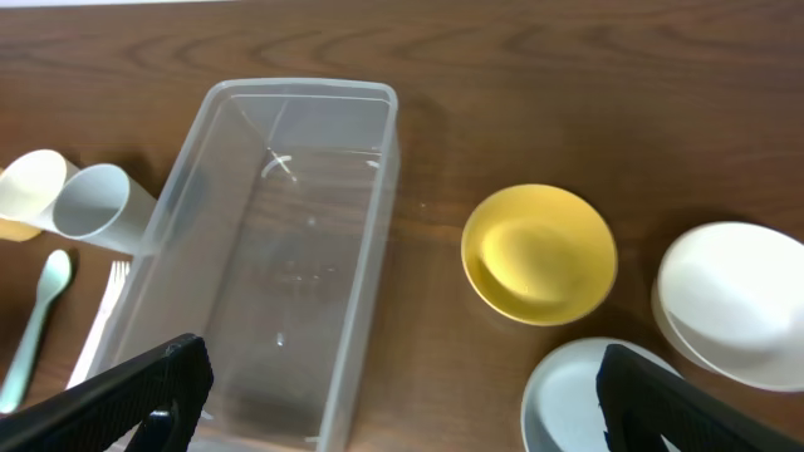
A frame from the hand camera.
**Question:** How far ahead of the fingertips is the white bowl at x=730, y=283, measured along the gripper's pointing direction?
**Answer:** About 21.4 cm

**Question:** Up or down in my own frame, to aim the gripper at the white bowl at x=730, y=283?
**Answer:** Down

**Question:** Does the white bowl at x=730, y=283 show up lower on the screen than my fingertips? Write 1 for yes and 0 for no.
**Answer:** 0

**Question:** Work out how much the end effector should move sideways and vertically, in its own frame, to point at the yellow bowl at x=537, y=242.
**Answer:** Right 12.5 cm, down 9.9 cm

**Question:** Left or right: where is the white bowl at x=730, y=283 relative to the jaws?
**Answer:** Right

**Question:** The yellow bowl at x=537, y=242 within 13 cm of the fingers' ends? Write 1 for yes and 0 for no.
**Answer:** 0

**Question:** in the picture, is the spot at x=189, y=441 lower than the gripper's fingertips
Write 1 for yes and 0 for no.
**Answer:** 1

